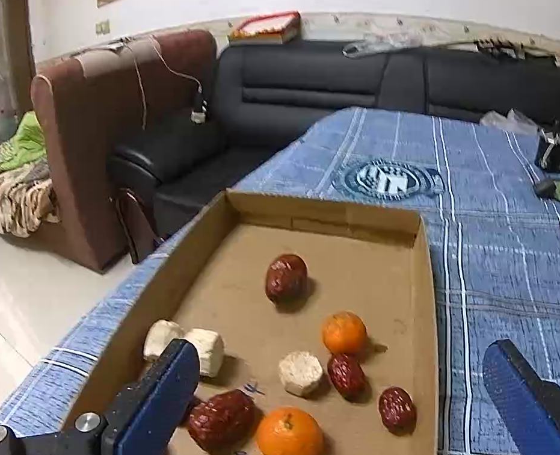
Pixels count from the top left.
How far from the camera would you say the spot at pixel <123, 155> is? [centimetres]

I'd say 138.1 cm.

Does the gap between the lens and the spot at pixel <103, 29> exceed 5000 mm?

no

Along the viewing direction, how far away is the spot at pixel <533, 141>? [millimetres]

Close to 615 mm.

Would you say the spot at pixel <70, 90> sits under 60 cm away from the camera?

no

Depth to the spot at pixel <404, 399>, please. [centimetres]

Close to 19.6 cm.

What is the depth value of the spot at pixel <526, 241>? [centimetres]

Close to 34.2 cm.

